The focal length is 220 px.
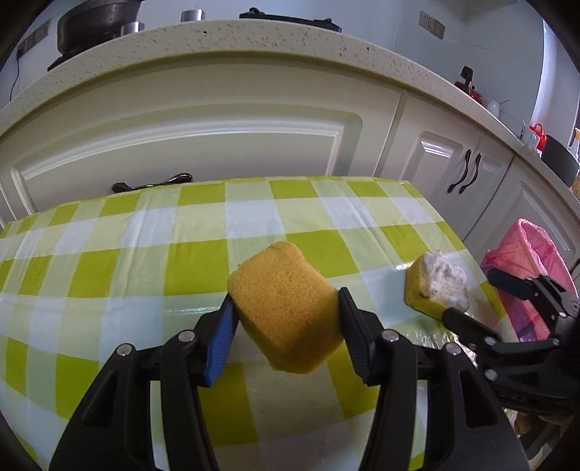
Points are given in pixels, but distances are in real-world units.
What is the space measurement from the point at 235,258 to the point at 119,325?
0.118m

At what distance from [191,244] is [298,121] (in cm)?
20.7

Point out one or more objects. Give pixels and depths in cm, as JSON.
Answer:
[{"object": "plain orange-yellow foam sponge block", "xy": [286, 308], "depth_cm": 10.7}]

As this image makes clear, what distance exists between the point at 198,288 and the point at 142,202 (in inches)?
5.87

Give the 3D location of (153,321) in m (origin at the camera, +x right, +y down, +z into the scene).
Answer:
(-0.102, 0.062, 0.137)

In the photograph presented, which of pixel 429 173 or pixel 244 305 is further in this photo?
pixel 429 173

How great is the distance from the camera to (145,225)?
0.663 feet

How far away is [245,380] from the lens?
122 millimetres

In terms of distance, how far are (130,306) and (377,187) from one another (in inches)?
13.40

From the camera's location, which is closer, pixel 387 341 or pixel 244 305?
pixel 387 341

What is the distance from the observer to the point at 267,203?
249 millimetres

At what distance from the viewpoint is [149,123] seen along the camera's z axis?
0.211 metres

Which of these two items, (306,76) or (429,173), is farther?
(429,173)

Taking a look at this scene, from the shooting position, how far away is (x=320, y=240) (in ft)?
0.719

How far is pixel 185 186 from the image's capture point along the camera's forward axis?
25.7cm

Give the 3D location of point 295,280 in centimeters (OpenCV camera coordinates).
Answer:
(0.4, 2.2, 11.6)

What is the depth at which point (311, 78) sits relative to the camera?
0.223 meters

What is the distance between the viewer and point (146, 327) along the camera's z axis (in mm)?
132
